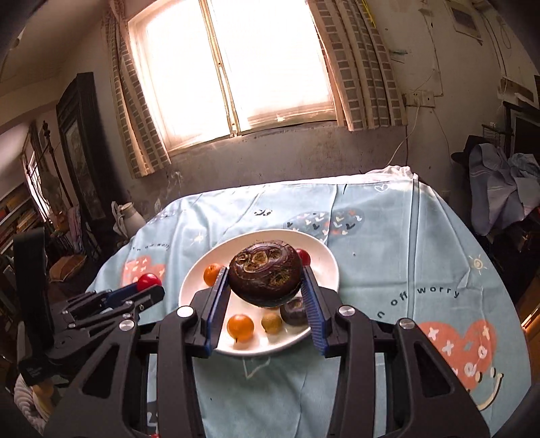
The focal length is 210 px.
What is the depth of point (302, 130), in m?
0.99
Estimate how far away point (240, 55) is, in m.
0.84
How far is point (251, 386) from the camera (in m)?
0.19
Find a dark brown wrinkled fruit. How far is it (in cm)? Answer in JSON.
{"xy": [265, 272], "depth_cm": 10.8}
